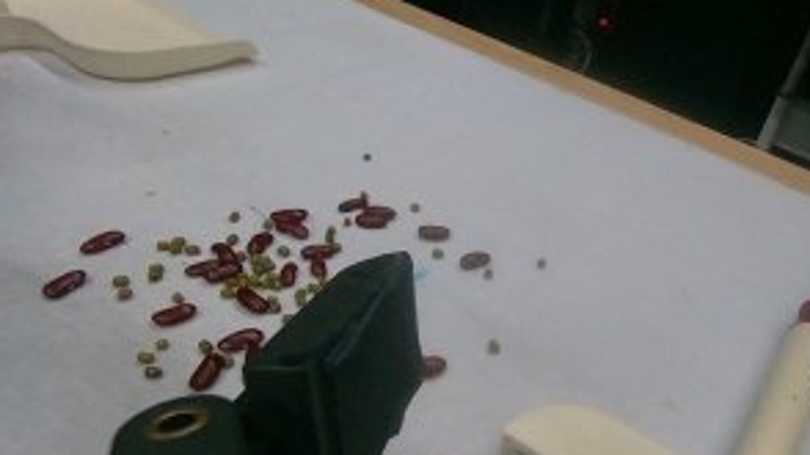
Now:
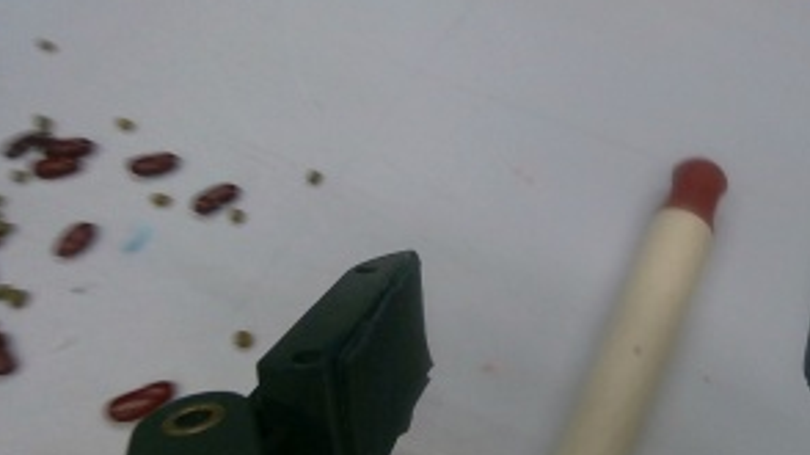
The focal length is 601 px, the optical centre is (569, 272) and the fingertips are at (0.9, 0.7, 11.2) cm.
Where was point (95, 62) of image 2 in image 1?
[396, 170]
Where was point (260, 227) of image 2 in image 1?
[504, 284]
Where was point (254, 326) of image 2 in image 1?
[500, 341]
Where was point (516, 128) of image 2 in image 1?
[679, 264]
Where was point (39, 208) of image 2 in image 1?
[357, 242]
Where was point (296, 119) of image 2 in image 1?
[526, 229]
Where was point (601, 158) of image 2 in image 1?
[743, 293]
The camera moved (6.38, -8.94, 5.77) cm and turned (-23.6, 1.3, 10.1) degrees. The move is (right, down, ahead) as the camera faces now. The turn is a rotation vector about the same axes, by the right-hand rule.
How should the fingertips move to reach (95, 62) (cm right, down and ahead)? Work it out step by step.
Same point in image 1: (396, 170)
Lens distortion: small
Corrected for the turn = (396, 170) rotated by (23.6, -1.3, -10.1) degrees = (309, -80)
Shift in x = 309 − 95 = 214 px
Pixels from centre = 309 − 569 = -260 px
Depth = (focal length × move right − pixels from centre × move ahead) / shift = (601 × 6.38 − (-260) × 5.77) / 214 = (3834.38 − (-1500.2)) / 214 = 5334.58 / 214 = 24.9 cm
Right of the camera ≈ -19.9 cm
Down from the camera ≈ -8.8 cm
Offset = (right, down, depth) − fingertips = (-19.9, -8.8, 24.9) − (0.9, 0.7, 11.2) = (-20.8, -9.5, 13.7) cm
If I closed now, would that point be between the fingertips? no
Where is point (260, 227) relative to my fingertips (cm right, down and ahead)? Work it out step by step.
Same point in image 1: (504, 284)
Lens distortion: small
Corrected for the turn = (504, 284) rotated by (23.6, -1.3, -10.1) degrees = (465, 39)
Shift in x = 465 − 260 = 205 px
Pixels from centre = 465 − 569 = -104 px
Depth = (focal length × move right − pixels from centre × move ahead) / shift = (601 × 6.38 − (-104) × 5.77) / 205 = (3834.38 − (-600.08)) / 205 = 4434.46 / 205 = 21.6 cm
Right of the camera = (x − centre x) × depth / focal length = (260 − 569) × 21.6 / 601 = -11.1 cm
Down from the camera = (y − centre y) × depth / focal length = (227 − 272) × 21.6 / 601 = -1.6 cm
Offset = (right, down, depth) − fingertips = (-11.1, -1.6, 21.6) − (0.9, 0.7, 11.2) = (-12.0, -2.3, 10.4) cm
If I closed now, would that point be between the fingertips? no
